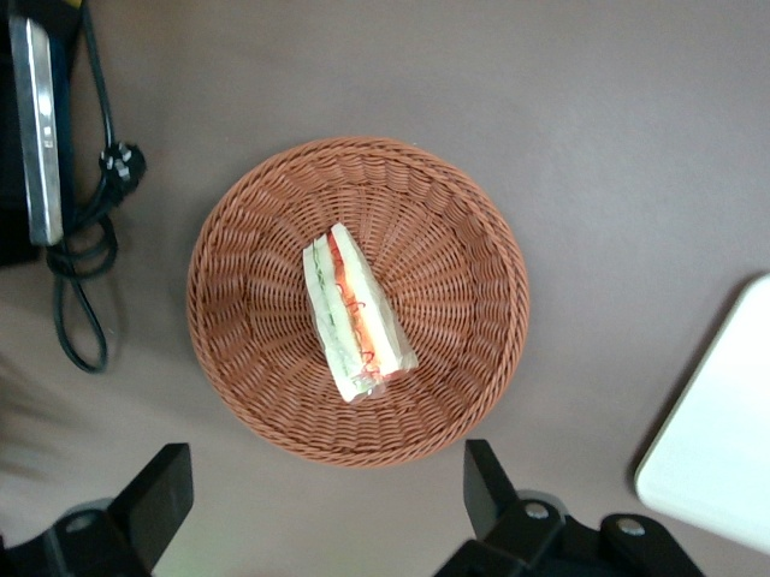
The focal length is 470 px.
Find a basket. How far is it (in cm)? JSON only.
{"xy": [469, 253], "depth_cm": 42.4}
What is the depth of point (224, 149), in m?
0.42
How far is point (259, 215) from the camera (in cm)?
41.2
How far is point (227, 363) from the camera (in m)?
0.43
